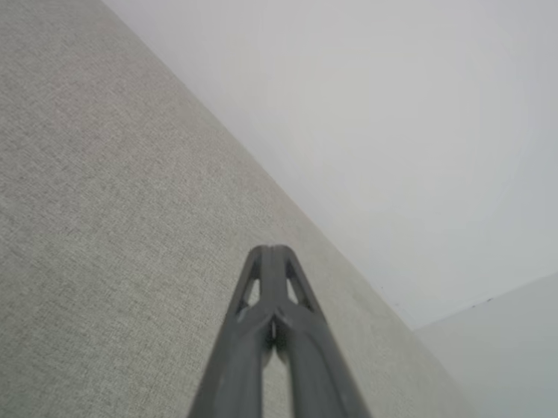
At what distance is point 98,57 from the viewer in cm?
30.9

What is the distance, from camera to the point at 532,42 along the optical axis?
1.636ft

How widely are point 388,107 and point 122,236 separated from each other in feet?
1.594

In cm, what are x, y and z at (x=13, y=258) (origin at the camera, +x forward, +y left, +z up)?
(16.6, 12.3, -2.3)

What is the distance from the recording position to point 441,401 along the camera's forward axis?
0.494m

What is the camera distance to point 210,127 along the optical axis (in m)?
0.402

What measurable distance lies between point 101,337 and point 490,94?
1.981 feet

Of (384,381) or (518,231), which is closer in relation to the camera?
(384,381)

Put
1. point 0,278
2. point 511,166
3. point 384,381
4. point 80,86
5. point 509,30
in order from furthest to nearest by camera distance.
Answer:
point 511,166 → point 509,30 → point 384,381 → point 80,86 → point 0,278

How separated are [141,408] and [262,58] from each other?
0.504 metres

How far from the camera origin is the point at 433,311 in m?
0.839

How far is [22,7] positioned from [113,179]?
166 mm

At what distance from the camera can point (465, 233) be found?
2.325ft

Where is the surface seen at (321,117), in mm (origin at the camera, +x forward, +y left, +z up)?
(603, -69, 151)

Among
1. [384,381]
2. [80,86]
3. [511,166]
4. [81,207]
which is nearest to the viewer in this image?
[81,207]

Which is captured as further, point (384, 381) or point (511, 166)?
point (511, 166)

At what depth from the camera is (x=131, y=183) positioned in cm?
24.8

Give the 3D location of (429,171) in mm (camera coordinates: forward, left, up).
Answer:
(640, -259, 66)

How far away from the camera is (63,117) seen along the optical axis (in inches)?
9.23

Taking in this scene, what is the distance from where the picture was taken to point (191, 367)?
0.212 m

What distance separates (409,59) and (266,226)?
0.358 meters

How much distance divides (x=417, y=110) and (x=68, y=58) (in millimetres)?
492
